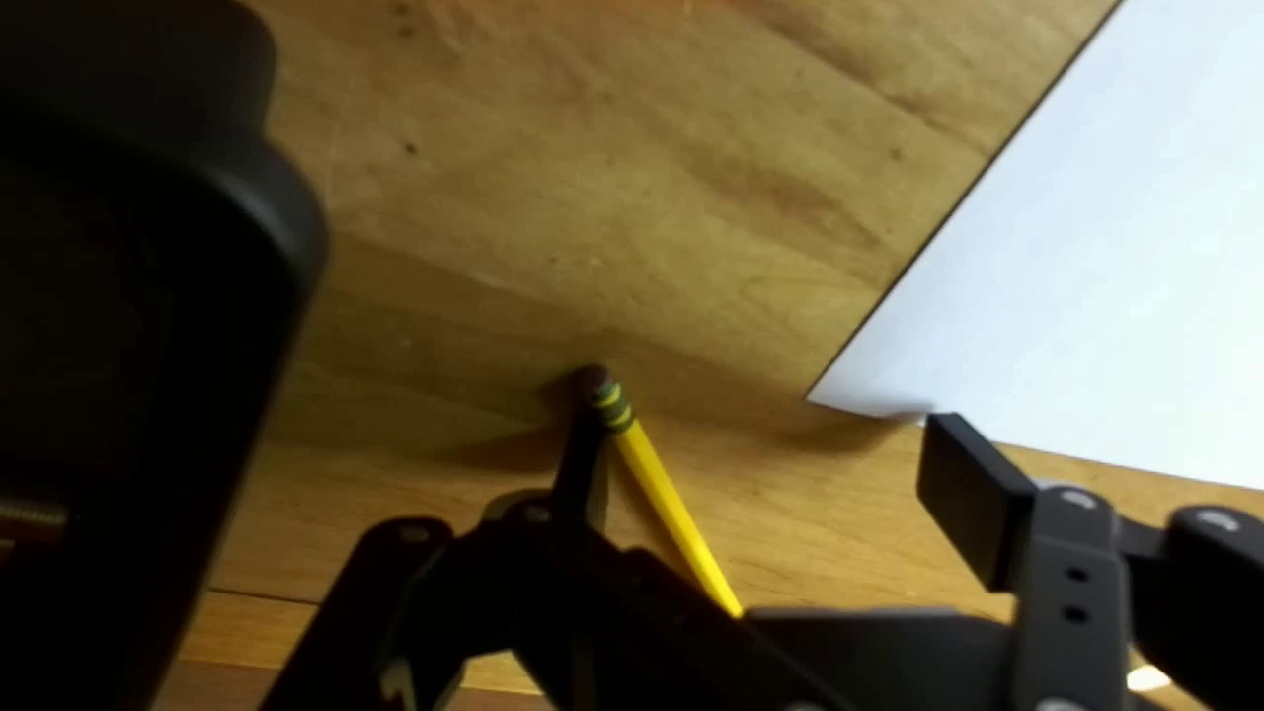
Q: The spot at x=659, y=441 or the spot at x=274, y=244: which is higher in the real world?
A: The spot at x=274, y=244.
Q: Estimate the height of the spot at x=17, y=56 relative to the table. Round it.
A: 5 centimeters.
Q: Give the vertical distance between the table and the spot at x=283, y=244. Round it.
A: 5 centimeters.
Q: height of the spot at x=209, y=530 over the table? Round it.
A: 5 centimeters.
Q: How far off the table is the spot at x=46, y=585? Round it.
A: 2 centimeters.
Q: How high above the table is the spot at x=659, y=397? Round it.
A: 0 centimeters.
